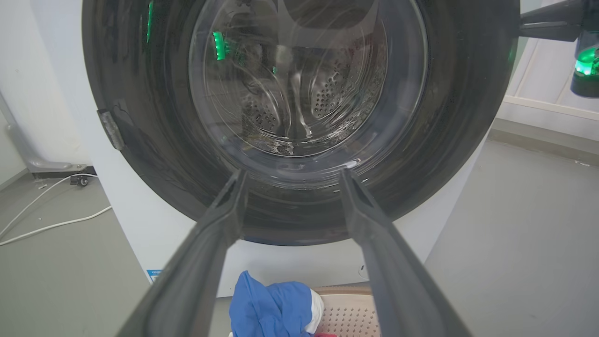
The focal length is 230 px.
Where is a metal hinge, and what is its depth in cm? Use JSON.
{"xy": [110, 128], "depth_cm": 25.4}
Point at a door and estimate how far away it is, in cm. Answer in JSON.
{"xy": [292, 172], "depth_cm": 38.3}
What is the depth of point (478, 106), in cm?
29.7
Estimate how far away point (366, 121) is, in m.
0.384
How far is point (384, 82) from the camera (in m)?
0.348
